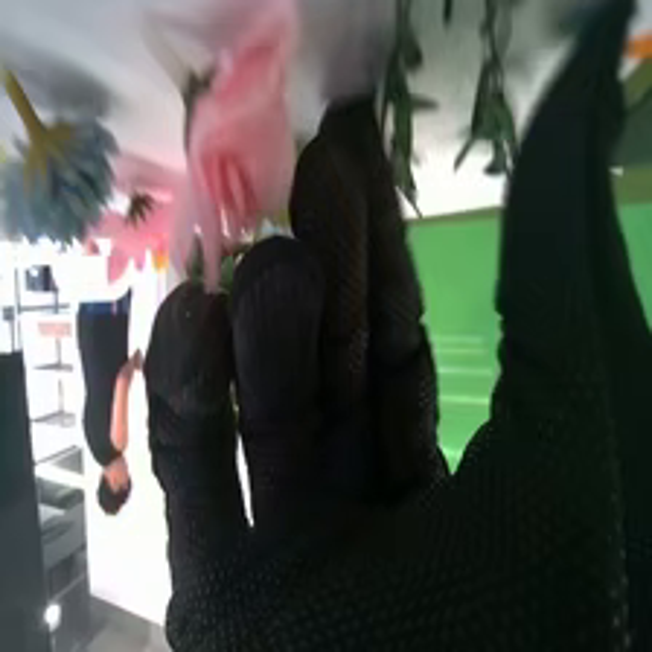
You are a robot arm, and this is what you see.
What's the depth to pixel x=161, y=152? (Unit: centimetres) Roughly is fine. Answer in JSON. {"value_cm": 15}
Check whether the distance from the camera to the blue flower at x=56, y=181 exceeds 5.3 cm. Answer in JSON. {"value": true}
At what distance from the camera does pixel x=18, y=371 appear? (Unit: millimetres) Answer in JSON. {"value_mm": 596}
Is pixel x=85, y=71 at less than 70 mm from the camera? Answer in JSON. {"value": false}
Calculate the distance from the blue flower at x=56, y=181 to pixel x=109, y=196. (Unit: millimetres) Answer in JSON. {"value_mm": 14}
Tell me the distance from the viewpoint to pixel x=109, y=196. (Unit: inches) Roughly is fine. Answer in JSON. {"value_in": 4}
